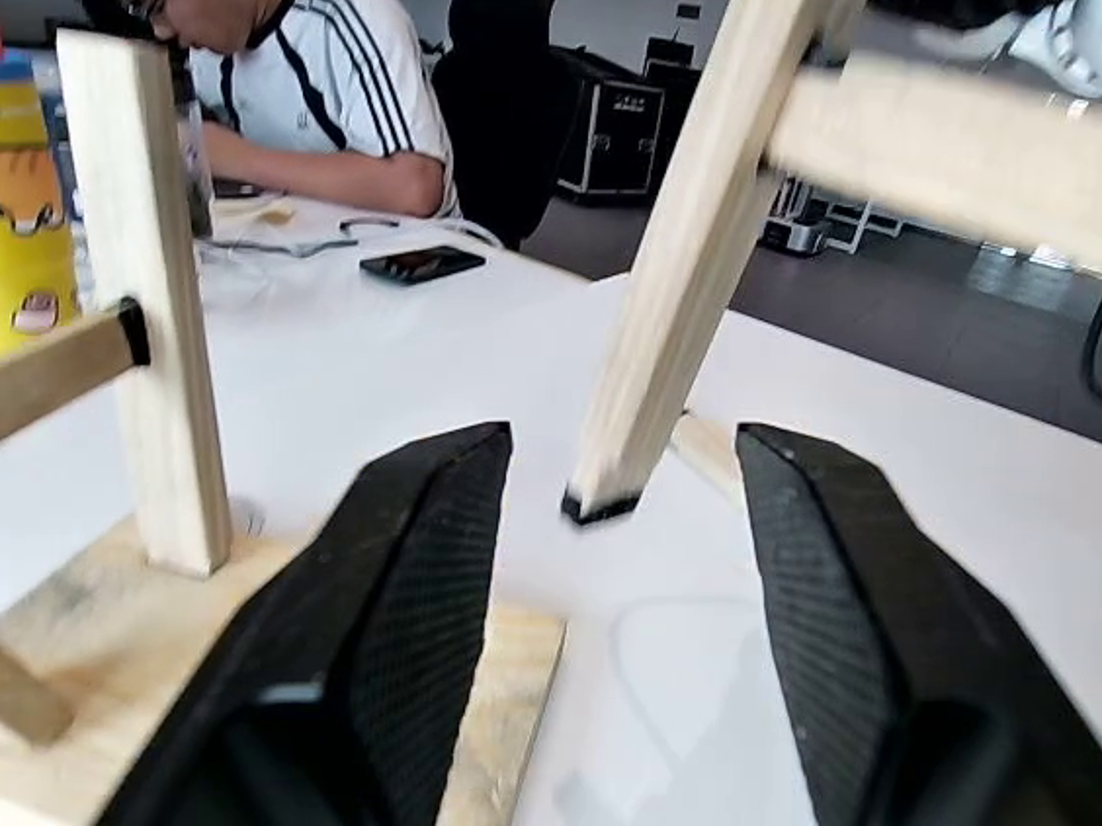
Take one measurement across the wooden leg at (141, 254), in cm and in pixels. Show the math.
Real size ~ 22.9 cm
Opposite edges: (109, 39), (189, 572)
Size in the image = sqrt((189 - 109)**2 + (572 - 39)**2) = 539 px
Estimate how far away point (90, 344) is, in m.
0.208
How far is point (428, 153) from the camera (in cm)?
98.3
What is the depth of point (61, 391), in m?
0.198
